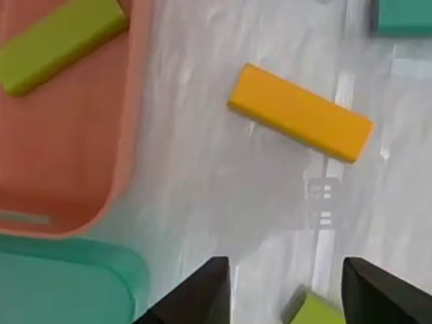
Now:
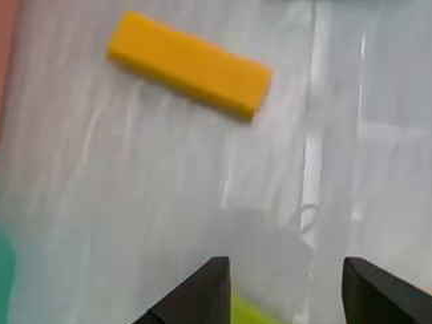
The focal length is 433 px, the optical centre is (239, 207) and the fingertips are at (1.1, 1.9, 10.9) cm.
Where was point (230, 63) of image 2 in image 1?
[337, 117]
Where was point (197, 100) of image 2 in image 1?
[304, 144]
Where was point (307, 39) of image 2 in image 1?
[403, 85]
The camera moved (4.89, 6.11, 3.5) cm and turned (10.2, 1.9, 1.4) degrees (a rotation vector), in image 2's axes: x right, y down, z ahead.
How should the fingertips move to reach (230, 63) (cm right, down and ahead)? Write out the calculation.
Same point in image 1: (337, 117)
Lens distortion: small
With the camera's turn undone = (337, 117) rotated by (-10.2, -1.9, -1.4) degrees = (319, 194)
Shift in y = 194 − 63 = 131 px
Pixels from centre = 194 − 207 = -13 px
Depth = (focal length × move down − pixels from centre × move ahead) ÷ shift = (433 × 6.11 − (-13) × 3.5) ÷ 131 = (2645.63 − (-45.5)) ÷ 131 = 2691.13 ÷ 131 = 20.5 cm
Right of the camera = (x − centre x) × depth ÷ focal length = (230 − 239) × 20.5 ÷ 433 = -0.4 cm
Down from the camera = (y − centre y) × depth ÷ focal length = (63 − 207) × 20.5 ÷ 433 = -6.8 cm
Offset = (right, down, depth) − fingertips = (-0.4, -6.8, 20.5) − (1.1, 1.9, 10.9) = (-1.5, -8.7, 9.6) cm
Would closing now pinch that exact spot? no
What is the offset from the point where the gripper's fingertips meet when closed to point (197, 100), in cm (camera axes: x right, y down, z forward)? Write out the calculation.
Same point in image 1: (304, 144)
Lens distortion: small
With the camera's turn undone = (304, 144) rotated by (-10.2, -1.9, -1.4) degrees = (288, 220)
Shift in y = 220 − 100 = 120 px
Pixels from centre = 220 − 207 = 13 px
Depth = (focal length × move down − pixels from centre × move ahead) ÷ shift = (433 × 6.11 − 13 × 3.5) ÷ 120 = (2645.63 − 45.5) ÷ 120 = 2600.13 ÷ 120 = 21.7 cm
Right of the camera = (x − centre x) × depth ÷ focal length = (197 − 239) × 21.7 ÷ 433 = -2.1 cm
Down from the camera = (y − centre y) × depth ÷ focal length = (100 − 207) × 21.7 ÷ 433 = -5.4 cm
Offset = (right, down, depth) − fingertips = (-2.1, -5.4, 21.7) − (1.1, 1.9, 10.9) = (-3.2, -7.3, 10.8) cm
Would closing now pinch that exact spot? no
